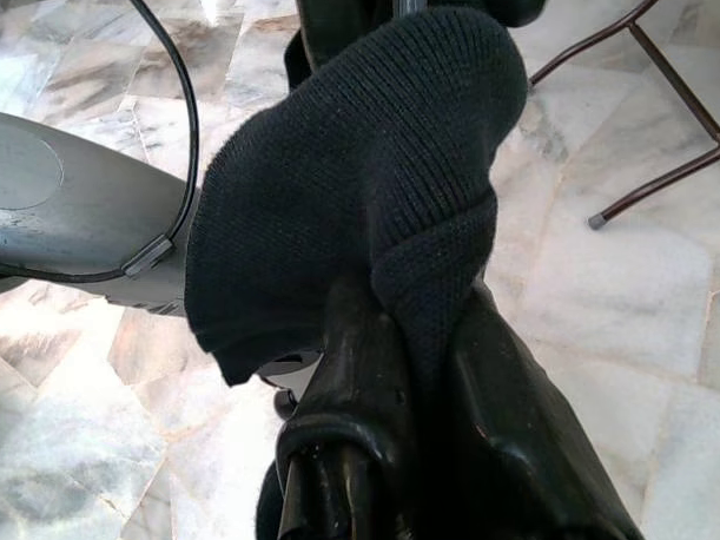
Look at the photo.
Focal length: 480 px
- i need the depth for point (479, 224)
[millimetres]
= 67
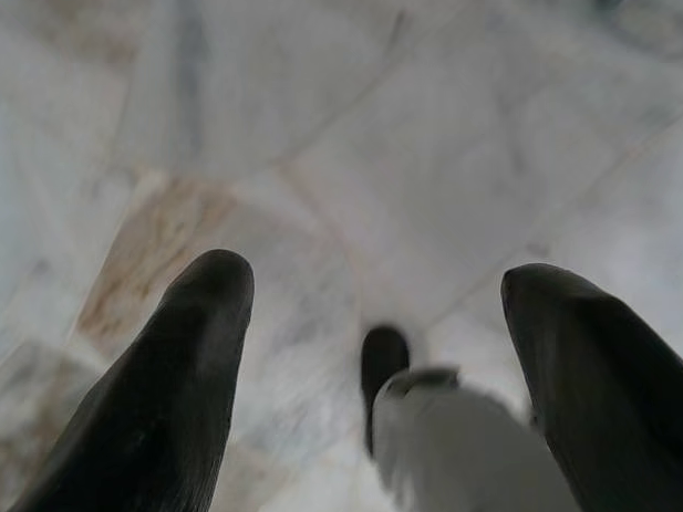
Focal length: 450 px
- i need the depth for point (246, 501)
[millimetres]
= 644
